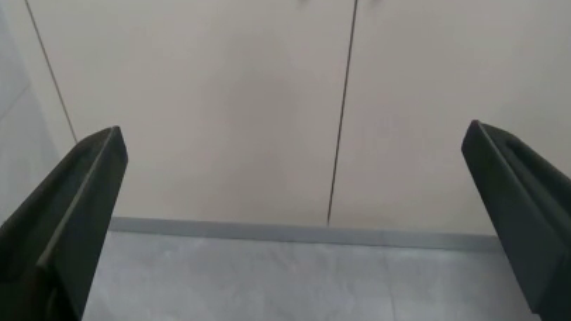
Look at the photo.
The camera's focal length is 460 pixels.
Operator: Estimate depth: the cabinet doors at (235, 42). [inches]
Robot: 23.2 inches.
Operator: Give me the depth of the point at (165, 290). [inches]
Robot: 34.3 inches.
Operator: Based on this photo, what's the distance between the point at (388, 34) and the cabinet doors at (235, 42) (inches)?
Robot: 7.7 inches.
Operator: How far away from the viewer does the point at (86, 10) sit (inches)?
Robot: 22.0 inches.
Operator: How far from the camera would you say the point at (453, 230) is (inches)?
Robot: 33.6 inches.
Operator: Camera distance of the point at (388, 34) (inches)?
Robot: 22.9 inches.
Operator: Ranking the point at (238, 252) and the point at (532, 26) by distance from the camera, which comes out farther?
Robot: The point at (238, 252).
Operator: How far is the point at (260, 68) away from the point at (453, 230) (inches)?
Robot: 19.2 inches.
